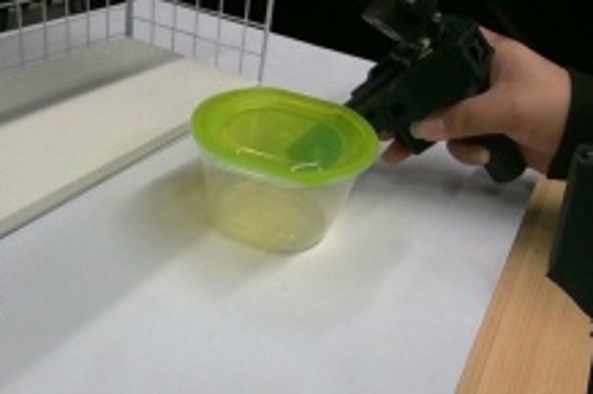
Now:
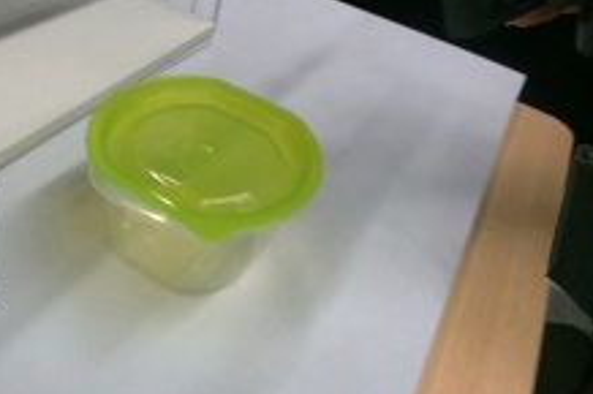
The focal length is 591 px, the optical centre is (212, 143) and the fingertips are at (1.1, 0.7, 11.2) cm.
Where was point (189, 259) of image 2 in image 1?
[277, 228]
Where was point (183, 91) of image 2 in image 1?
[254, 99]
